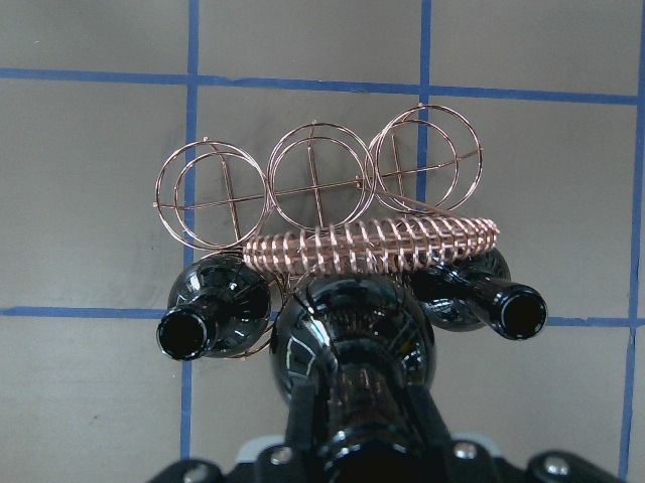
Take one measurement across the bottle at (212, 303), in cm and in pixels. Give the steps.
Real span ≈ 6.9 cm
Endpoints: (208, 256), (217, 356)
Span in the image = √((217 - 208)² + (356 - 256)²) = 100 px
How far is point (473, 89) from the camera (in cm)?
48.3
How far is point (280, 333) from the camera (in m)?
0.20
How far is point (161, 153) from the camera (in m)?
0.47
